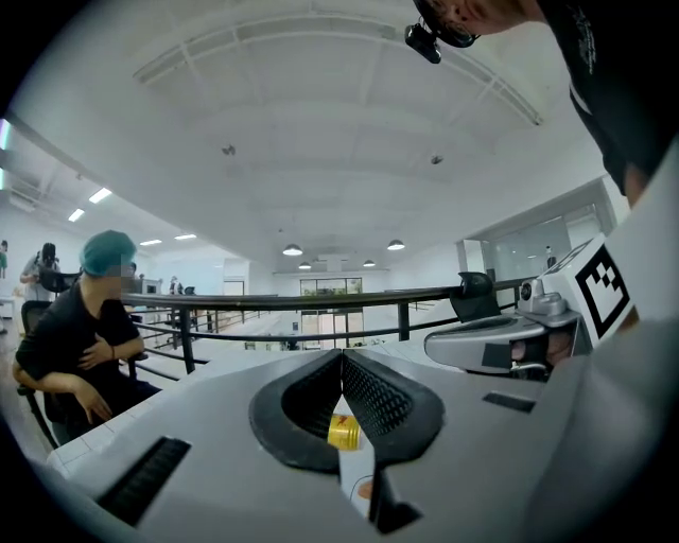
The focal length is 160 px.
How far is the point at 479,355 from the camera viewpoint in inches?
3.36

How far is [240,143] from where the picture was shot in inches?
82.93

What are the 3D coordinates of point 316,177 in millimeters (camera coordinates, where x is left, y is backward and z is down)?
(526, -3325, -2112)

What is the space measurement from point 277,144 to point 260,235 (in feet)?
11.073

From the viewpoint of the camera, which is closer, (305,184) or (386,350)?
(386,350)

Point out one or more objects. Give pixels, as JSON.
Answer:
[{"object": "gold can", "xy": [343, 433]}]

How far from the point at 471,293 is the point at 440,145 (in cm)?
328.3

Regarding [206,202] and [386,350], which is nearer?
[386,350]

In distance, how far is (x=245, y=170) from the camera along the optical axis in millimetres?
2737

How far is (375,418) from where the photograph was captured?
72mm

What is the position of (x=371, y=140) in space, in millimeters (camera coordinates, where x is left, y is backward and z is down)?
(-588, -2447, -2396)

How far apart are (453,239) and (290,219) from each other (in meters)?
4.848

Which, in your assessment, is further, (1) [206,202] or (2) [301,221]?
(2) [301,221]

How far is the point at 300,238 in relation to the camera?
5982mm

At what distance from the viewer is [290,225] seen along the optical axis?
5.098m

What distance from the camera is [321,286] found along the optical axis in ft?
22.352

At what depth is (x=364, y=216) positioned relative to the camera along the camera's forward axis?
5.050 meters

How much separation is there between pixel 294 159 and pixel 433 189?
11.793ft
